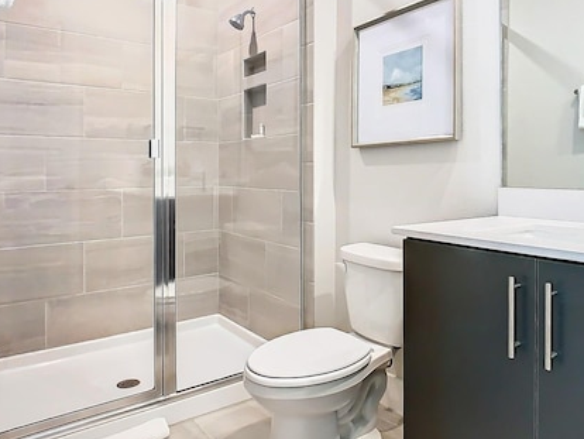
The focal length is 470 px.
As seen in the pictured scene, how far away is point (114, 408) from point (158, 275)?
55cm

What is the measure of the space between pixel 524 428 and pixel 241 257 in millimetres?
1904

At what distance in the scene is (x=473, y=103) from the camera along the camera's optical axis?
1.66 metres

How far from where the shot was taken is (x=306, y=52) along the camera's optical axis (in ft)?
7.50

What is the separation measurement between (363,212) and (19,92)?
180 cm

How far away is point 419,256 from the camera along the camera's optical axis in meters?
1.29

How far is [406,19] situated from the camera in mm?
1848

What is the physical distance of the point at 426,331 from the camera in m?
1.29

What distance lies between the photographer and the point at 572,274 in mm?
978

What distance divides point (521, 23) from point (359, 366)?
4.17 ft

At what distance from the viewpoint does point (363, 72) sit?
2076 mm

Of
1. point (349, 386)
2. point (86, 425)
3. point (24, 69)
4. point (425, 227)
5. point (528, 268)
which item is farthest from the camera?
point (24, 69)

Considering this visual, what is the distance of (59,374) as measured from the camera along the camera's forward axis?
8.01 ft

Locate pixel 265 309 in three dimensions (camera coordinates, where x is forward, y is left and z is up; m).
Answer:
(2.66, 0.14, -0.49)

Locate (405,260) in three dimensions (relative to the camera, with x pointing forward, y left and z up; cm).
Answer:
(133, -32, -11)

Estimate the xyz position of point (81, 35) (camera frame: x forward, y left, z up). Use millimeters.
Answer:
(2469, 1123, 981)

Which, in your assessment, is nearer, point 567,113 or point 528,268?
point 528,268

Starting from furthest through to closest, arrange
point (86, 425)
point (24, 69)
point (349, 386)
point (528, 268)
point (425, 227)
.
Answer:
1. point (24, 69)
2. point (86, 425)
3. point (349, 386)
4. point (425, 227)
5. point (528, 268)

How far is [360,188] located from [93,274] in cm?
152

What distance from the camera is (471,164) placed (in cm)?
169

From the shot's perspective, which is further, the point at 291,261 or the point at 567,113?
the point at 291,261

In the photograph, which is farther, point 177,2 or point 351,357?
point 177,2

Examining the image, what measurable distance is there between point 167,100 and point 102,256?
3.34ft
